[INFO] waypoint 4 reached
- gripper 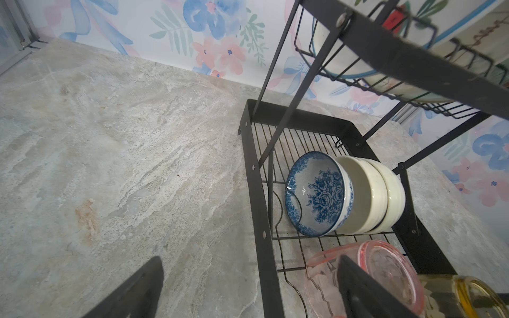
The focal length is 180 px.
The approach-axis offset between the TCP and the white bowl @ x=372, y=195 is twelve centimetres.
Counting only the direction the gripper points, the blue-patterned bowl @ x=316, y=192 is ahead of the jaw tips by nineteen centimetres.
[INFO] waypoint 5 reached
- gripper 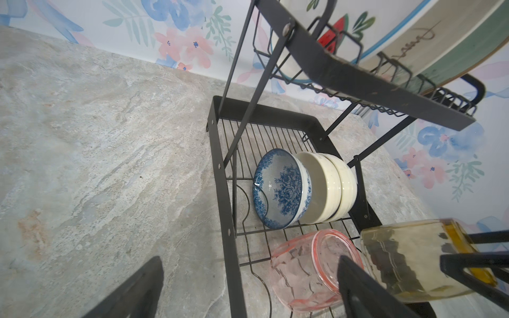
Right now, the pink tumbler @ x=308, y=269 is thirteen centimetres from the gripper tips.
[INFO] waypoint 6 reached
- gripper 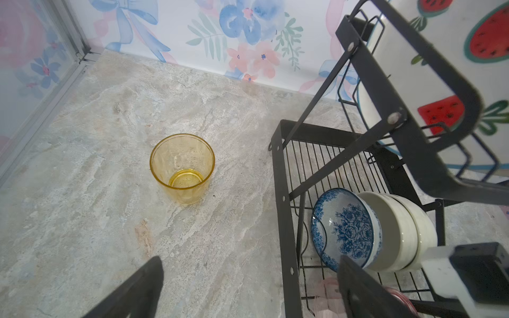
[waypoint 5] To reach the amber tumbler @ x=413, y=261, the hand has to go right.
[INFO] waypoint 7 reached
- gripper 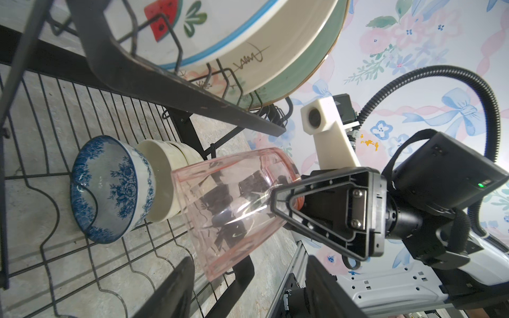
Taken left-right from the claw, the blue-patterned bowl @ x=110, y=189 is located nineteen centimetres to the left.
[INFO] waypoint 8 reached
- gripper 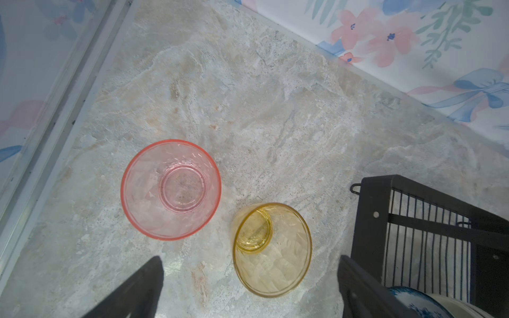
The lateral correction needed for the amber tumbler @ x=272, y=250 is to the right.
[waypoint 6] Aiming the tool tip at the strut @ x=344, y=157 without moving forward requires nine centimetres to the right and one centimetre up.
